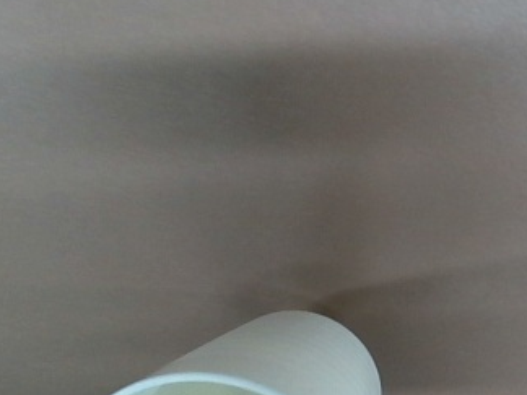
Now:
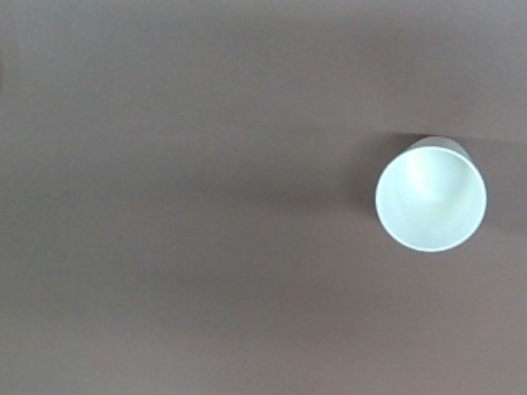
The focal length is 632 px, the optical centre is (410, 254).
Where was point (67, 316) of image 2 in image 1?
out of view
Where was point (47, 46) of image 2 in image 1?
out of view
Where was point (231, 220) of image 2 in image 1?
out of view
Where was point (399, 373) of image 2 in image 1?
out of view
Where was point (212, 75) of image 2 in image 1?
out of view
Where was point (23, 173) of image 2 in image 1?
out of view
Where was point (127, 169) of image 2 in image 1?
out of view
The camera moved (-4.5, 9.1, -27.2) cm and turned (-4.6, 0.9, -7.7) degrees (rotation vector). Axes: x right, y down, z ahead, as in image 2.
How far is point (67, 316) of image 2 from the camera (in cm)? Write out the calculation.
Same point in image 1: out of view, so can't triangulate
Estimated depth ≈ 59.6 cm
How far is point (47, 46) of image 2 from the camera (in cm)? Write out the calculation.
Same point in image 1: out of view, so can't triangulate
Estimated depth ≈ 49.9 cm
